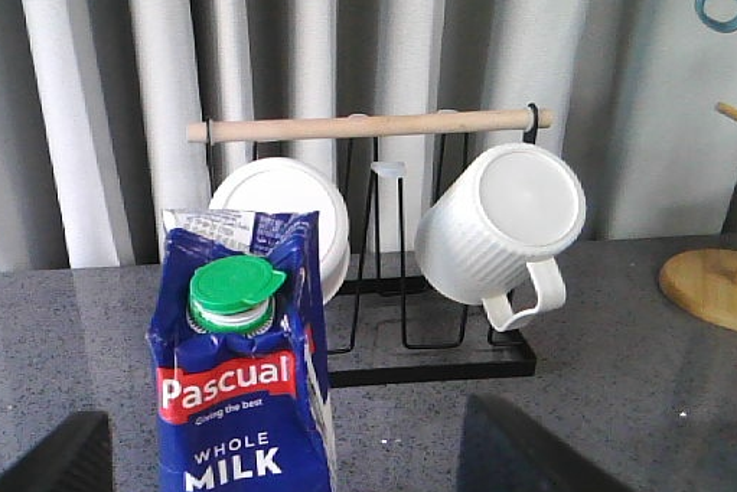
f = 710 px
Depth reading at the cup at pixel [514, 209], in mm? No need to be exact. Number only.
422

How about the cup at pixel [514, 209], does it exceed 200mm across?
no

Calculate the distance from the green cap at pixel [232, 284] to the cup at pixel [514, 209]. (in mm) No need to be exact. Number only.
236

